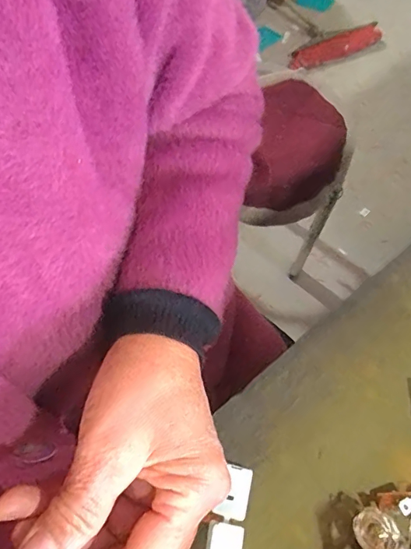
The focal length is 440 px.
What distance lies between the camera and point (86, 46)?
0.17 metres

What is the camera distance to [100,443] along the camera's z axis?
0.637ft

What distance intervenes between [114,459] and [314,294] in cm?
94.5

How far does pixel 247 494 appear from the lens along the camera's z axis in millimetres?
256

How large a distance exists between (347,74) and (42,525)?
59.66 inches

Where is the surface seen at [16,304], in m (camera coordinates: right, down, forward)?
(-0.092, 0.015, 0.217)

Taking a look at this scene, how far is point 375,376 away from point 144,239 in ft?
0.58

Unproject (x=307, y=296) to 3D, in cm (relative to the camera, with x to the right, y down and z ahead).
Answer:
(25.1, 5.3, 109.8)

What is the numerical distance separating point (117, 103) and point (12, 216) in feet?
0.23

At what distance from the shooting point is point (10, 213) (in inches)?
7.51

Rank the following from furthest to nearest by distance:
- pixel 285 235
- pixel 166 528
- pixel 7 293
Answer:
pixel 285 235 > pixel 7 293 > pixel 166 528

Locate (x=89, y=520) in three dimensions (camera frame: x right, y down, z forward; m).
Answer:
(-0.051, 0.107, 0.196)

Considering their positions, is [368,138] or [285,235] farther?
[368,138]

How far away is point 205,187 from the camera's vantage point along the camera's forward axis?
0.883ft

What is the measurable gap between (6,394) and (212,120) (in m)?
0.20

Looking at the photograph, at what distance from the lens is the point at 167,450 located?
0.651 feet

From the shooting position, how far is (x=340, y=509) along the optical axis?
258mm

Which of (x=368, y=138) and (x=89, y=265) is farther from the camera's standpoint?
(x=368, y=138)

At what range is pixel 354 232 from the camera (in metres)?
1.24

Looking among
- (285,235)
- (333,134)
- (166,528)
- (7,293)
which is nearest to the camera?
(166,528)

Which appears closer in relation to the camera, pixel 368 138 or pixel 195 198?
pixel 195 198

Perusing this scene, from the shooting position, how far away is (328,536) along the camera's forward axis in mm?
252

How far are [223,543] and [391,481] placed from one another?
0.11 m
